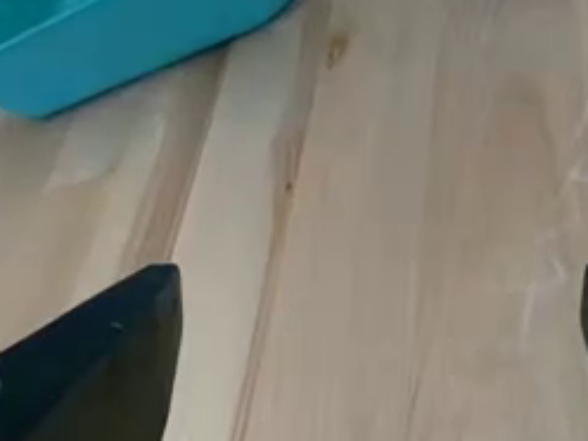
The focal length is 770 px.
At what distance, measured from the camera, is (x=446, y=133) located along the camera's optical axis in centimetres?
21.6

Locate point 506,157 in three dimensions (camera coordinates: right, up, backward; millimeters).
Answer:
(55, 16, -199)

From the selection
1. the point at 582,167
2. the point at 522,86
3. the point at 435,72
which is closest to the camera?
the point at 582,167

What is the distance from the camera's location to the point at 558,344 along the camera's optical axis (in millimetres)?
165

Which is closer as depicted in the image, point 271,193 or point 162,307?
point 162,307

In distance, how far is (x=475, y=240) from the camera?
7.54 inches

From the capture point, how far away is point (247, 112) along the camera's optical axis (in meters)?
0.278

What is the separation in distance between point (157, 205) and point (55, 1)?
0.209m

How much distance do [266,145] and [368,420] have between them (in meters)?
0.109

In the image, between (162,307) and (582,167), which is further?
(582,167)

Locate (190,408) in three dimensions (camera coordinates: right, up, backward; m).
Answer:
(-0.028, -0.051, -0.217)

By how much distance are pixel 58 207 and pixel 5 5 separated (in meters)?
0.152

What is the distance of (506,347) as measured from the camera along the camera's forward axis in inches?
6.76

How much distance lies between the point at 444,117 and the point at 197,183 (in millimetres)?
95

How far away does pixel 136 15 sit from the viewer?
0.956 feet

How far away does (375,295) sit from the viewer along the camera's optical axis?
7.90 inches

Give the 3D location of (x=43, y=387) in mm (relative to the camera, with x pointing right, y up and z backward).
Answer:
(-22, -15, -71)

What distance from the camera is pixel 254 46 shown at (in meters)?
0.300

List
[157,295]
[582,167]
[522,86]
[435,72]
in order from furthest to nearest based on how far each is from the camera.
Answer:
[435,72], [522,86], [582,167], [157,295]

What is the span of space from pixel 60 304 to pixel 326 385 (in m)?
0.127

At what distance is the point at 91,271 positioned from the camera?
28.1cm

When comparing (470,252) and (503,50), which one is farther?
(503,50)

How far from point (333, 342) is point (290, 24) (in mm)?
141
